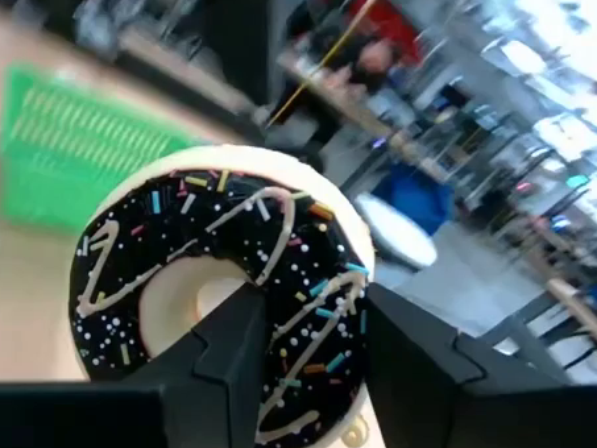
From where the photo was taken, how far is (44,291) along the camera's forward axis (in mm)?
244

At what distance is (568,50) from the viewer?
13.824 feet

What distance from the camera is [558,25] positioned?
13.682 feet

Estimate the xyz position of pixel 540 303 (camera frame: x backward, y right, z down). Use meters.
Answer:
(-2.394, 1.306, 0.432)

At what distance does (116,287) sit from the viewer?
0.100m

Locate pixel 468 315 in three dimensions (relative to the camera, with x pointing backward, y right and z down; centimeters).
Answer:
(-352.0, 135.6, 73.6)

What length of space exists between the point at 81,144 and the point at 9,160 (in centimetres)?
11.7

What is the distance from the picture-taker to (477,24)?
4.308m

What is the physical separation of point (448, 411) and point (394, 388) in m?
0.019

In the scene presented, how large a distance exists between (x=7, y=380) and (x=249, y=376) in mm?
187

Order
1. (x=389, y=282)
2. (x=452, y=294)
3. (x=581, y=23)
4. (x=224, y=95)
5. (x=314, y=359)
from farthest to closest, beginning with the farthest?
1. (x=581, y=23)
2. (x=452, y=294)
3. (x=389, y=282)
4. (x=224, y=95)
5. (x=314, y=359)

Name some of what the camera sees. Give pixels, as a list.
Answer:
- chocolate-iced donut [219,293]

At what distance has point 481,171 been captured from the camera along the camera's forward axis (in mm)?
4801

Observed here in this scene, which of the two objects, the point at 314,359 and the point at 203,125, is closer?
the point at 314,359

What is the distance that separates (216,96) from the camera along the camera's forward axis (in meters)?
0.676

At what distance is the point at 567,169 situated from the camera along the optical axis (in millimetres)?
4559

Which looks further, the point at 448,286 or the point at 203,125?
the point at 448,286

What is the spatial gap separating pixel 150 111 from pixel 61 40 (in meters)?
0.130
